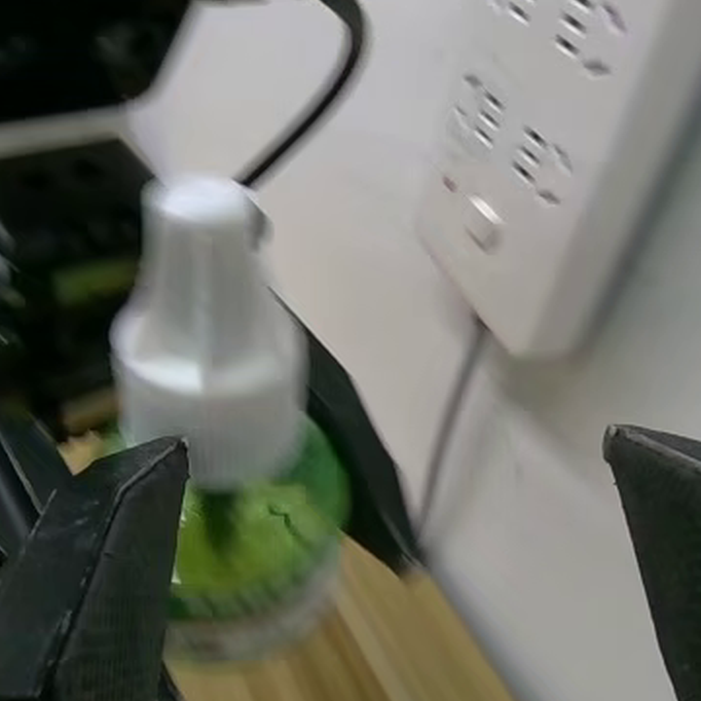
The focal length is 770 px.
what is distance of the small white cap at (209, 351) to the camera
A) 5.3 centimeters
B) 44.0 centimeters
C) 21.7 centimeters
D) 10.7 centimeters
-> D) 10.7 centimeters
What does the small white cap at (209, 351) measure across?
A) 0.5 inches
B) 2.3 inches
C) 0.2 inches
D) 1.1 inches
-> D) 1.1 inches
